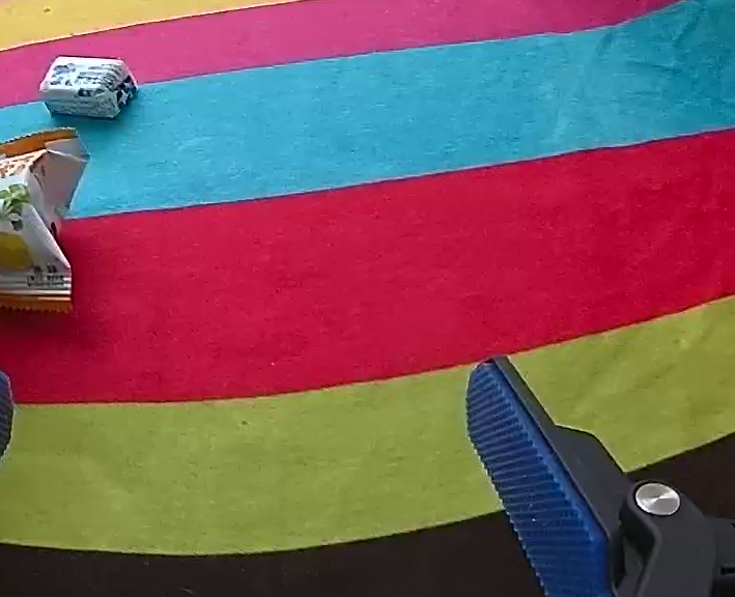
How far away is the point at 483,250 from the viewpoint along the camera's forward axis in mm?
197

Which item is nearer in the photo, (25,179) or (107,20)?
(25,179)

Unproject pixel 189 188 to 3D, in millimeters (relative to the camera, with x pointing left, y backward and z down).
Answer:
(60, -208, -37)

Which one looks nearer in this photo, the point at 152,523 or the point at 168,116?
the point at 152,523

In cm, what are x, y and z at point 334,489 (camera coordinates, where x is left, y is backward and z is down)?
(0.7, -16.2, 5.0)

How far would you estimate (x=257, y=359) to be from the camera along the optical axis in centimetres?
17.9

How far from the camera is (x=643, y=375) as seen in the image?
17.8cm

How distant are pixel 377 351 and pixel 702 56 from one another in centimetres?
19.1

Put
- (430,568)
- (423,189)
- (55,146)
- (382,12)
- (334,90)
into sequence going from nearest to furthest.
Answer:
(430,568) < (55,146) < (423,189) < (334,90) < (382,12)

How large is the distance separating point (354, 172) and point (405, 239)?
0.03 meters

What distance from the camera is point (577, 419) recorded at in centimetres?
17.2

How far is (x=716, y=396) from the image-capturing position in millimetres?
173

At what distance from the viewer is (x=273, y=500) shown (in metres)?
0.16

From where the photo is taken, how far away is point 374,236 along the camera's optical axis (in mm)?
200

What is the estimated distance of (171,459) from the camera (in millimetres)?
164

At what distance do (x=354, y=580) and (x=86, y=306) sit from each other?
0.376 feet

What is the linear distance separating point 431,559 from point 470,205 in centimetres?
11.0

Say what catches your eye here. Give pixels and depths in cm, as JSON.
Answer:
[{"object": "small blue-and-white packet", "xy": [88, 87], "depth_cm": 21.1}, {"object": "striped cloth", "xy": [446, 132], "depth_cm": 22.1}]
